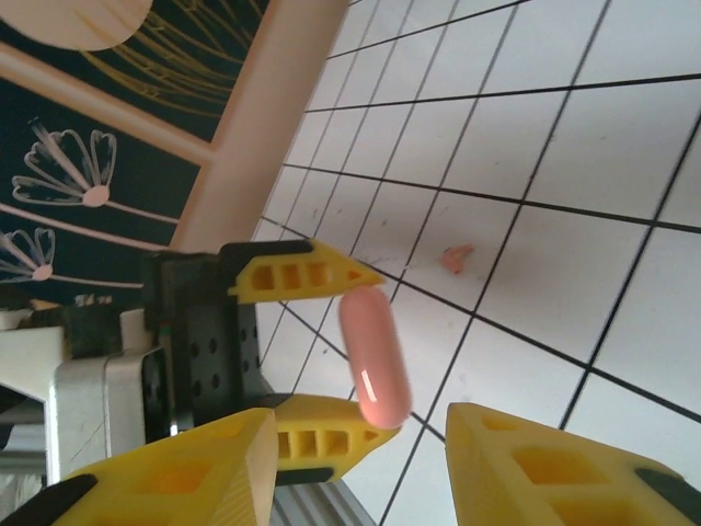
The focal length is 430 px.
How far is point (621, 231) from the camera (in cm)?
28.4
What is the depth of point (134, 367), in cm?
12.1
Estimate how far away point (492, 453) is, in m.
0.067
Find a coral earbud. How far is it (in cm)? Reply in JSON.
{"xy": [455, 258], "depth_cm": 38.3}
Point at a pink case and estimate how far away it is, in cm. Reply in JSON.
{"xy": [372, 356], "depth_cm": 16.9}
